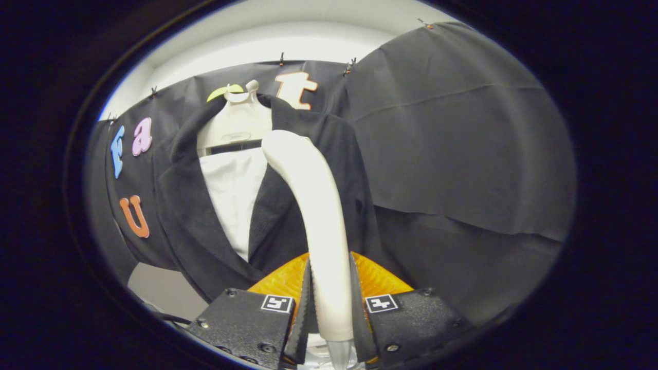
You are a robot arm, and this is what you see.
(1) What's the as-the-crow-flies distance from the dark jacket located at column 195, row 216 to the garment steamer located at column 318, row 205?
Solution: 20.7 cm.
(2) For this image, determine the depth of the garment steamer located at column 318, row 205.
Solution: 11.6 cm.
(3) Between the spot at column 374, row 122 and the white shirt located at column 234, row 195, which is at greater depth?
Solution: The spot at column 374, row 122.
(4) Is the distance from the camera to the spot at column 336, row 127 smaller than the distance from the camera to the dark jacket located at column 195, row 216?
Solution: No.
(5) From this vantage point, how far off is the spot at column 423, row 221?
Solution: 45.5 cm.
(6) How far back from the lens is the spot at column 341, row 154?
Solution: 27.6 cm.
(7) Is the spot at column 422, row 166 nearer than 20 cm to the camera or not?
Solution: No.
